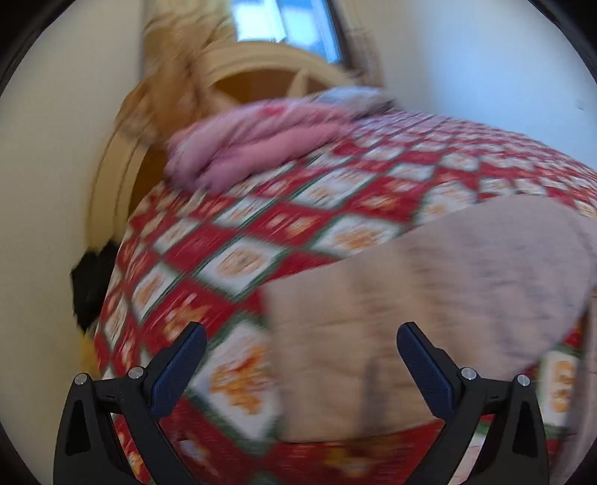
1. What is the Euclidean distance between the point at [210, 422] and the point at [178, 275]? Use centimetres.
21.1 cm.
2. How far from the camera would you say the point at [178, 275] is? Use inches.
11.4 in.
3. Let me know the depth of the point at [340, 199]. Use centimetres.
35.7 cm.
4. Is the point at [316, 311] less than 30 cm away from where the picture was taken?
Yes.
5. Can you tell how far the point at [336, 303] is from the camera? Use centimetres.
16.7 cm.
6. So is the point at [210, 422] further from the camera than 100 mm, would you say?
Yes.
